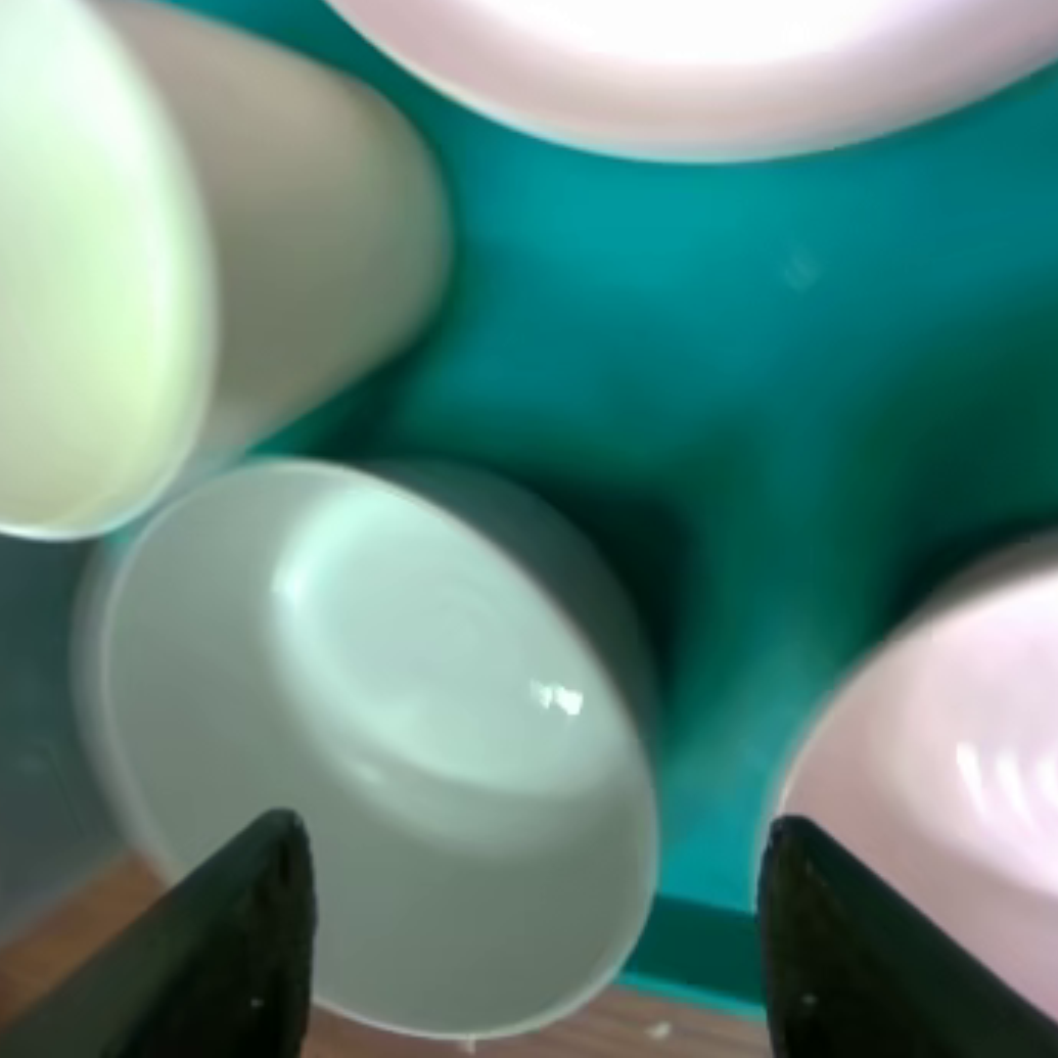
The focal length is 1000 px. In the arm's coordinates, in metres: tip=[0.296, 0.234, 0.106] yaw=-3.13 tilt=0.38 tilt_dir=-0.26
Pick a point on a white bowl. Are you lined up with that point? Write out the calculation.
White bowl: pixel (378, 679)
Spot straight below the gripper: (736, 514)
Offset right in the image ≈ -0.079 m
Offset up in the image ≈ -0.050 m
Image right, in the arm's axes = (cos(yaw), sin(yaw)) = (cos(-3.13), sin(-3.13)) = (-1.000, -0.012)
Image up, in the arm's axes = (-sin(yaw), cos(yaw)) = (0.012, -1.000)
Move = offset right × image right + offset up × image up = -0.079 × (-1.000, -0.012) + (-0.050) × (0.012, -1.000) = (0.078, 0.051) m
Goal = tip + move = (0.296, 0.234) + (0.078, 0.051) = (0.374, 0.285) m
Length of the move = √(0.078² + 0.051²) = 0.093 m
Lined up (within 0.02 m)? 0.093 ≥ 0.02, so no
